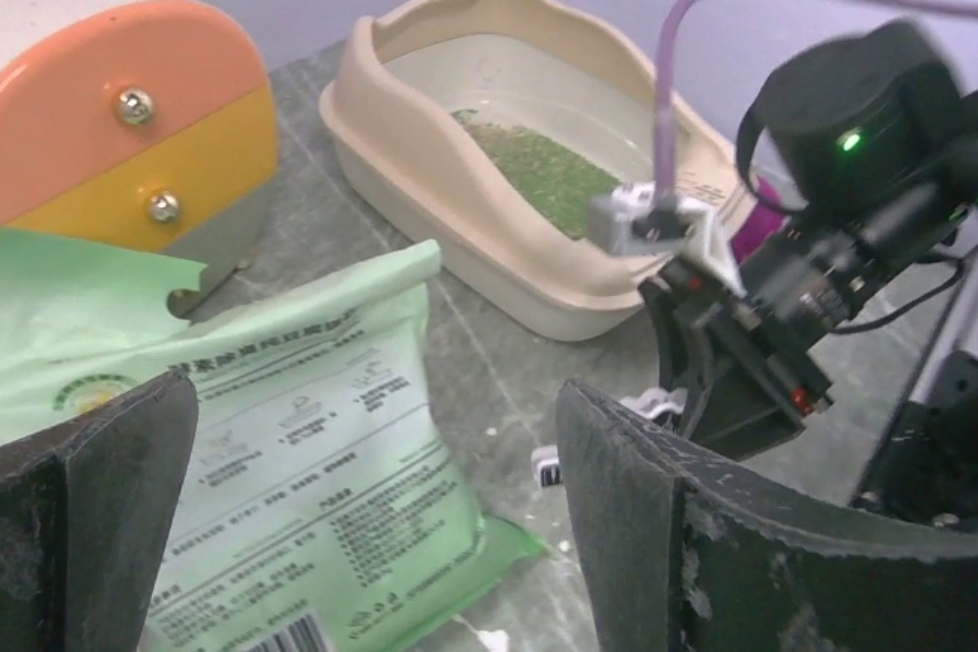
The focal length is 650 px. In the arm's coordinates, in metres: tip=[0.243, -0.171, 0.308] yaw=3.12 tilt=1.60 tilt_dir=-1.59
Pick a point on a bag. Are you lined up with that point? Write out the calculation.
Bag: at (290, 442)
Spot straight below the gripper: (353, 642)
Offset right in the image ≈ -0.039 m
Offset up in the image ≈ 0.087 m
Image right, in the arm's axes = (cos(yaw), sin(yaw)) = (cos(3.12), sin(3.12)) = (-1.000, 0.022)
Image up, in the arm's axes = (-sin(yaw), cos(yaw)) = (-0.022, -1.000)
Move = offset right · image right + offset up · image up = -0.039 · (-1.000, 0.022) + 0.087 · (-0.022, -1.000) = (0.037, -0.088) m
Target = tip + move = (0.243, -0.171) + (0.037, -0.088) = (0.280, -0.259) m
Length of the move = √(0.037² + (-0.088)²) = 0.095 m
Lined up (within 0.02 m)? 0.095 ≥ 0.02, so no
